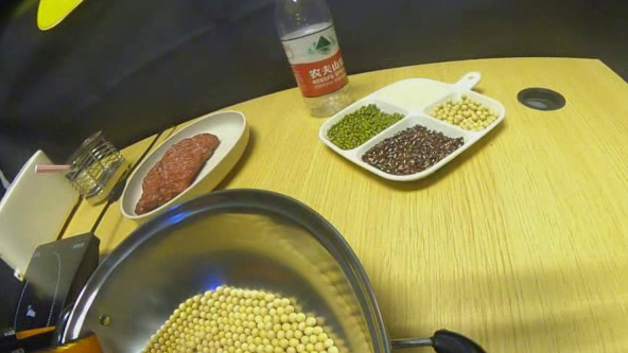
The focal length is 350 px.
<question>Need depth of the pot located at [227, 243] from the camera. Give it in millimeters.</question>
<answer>Approximately 238 millimeters</answer>
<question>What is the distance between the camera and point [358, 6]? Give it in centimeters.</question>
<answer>Approximately 43.1 centimeters</answer>
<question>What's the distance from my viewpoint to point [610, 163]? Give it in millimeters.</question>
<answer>Approximately 202 millimeters</answer>
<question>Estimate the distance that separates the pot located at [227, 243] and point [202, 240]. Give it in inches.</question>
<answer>Approximately 0.9 inches</answer>
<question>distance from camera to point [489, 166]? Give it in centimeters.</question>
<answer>Approximately 25.0 centimeters</answer>
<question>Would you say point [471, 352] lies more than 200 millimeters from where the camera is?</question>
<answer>Nope</answer>
